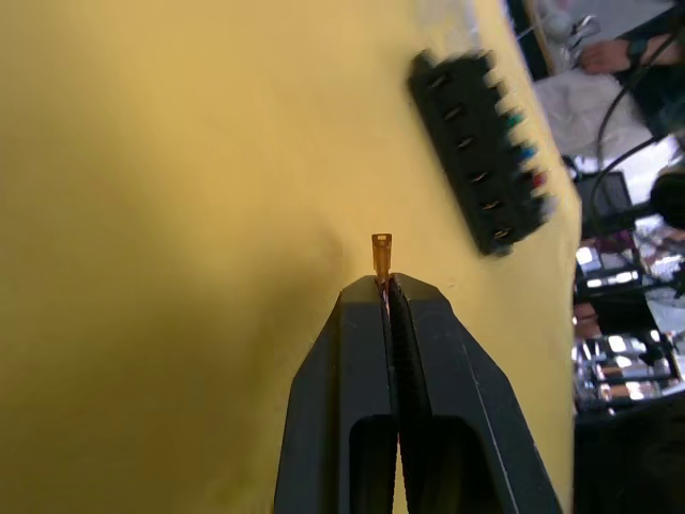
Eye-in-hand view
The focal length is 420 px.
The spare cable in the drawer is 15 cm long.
Query: I want to know how far the spot at x=444, y=322 is from the camera. I need it in cm.
Result: 7.2
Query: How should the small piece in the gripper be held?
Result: Gently, without squeezing hard
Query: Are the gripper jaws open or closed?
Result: Closed
Query: Compute the norm of the vector from the spot at x=495, y=157 to the orange fuse at x=381, y=253. I need it in cm.
Result: 12.6
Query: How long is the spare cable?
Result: The spare cable is 15 cm long.
Query: In this picture, how far from the camera is the orange fuse at x=381, y=253? I need it in cm.
Result: 9.8
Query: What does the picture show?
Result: A black gripper holds a small orange-brown piece over a yellow surface, with a black slotted block nearby and a cluttered room in the background.
